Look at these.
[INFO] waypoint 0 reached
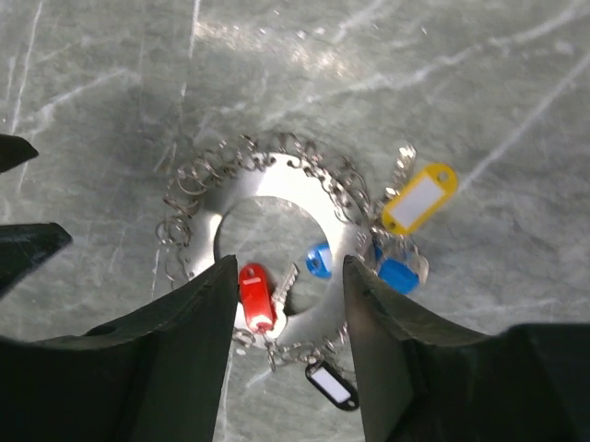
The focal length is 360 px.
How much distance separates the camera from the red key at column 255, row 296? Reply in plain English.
25.1 centimeters, roughly.
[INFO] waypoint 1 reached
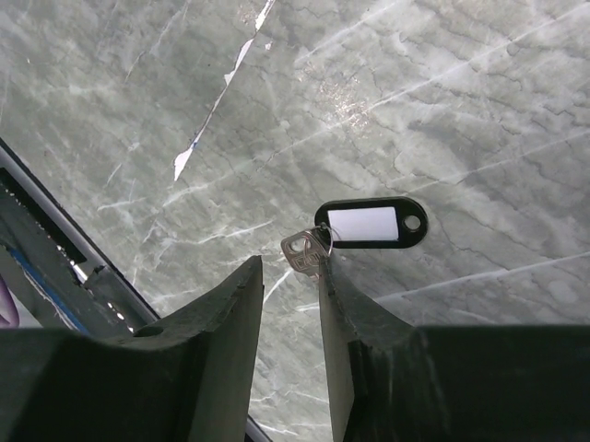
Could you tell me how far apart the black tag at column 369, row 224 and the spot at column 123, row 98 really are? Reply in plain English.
Close to 14.7 centimeters.
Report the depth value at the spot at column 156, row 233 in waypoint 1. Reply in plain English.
Estimated at 22.2 centimeters.
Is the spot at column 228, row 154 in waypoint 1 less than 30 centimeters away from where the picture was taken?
yes
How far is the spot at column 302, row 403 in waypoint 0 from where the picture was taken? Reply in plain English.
27.8 centimeters or so.
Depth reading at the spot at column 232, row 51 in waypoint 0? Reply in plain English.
The spot at column 232, row 51 in waypoint 0 sits about 21.9 centimeters away.
